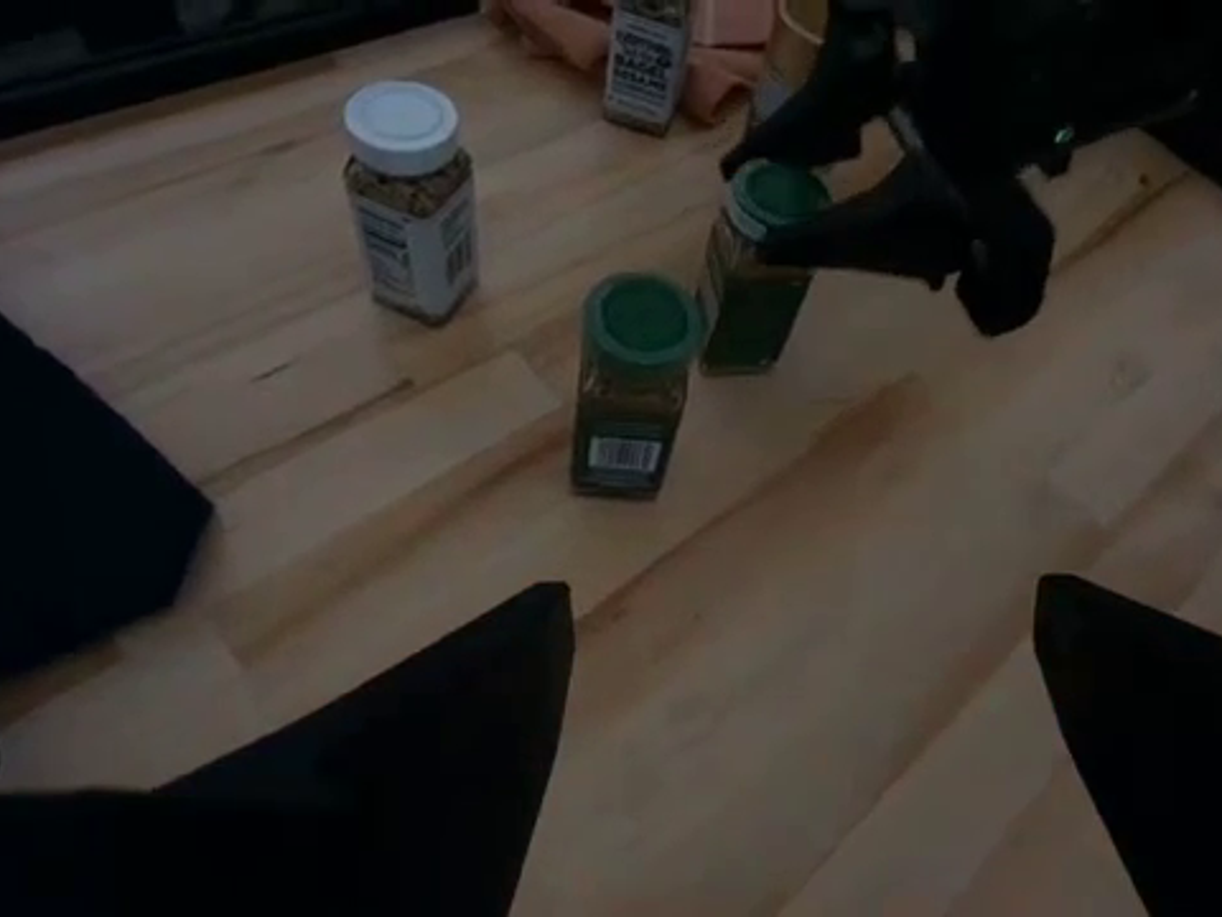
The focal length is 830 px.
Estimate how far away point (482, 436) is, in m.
0.394
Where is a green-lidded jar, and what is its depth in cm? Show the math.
Pixel: (642, 319)
Endpoints: (578, 381), (684, 389)
Span in pixels = sqrt((684 - 578)^2 + (389 - 381)^2) = 106 px
Real span: about 4.2 cm
Distance = focal length * real span / span in pixels = 830 * 4.2 / 106 = 32.9 cm
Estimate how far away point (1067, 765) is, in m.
0.369
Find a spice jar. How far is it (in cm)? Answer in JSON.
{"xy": [411, 192], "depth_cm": 34.8}
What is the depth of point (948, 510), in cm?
42.8
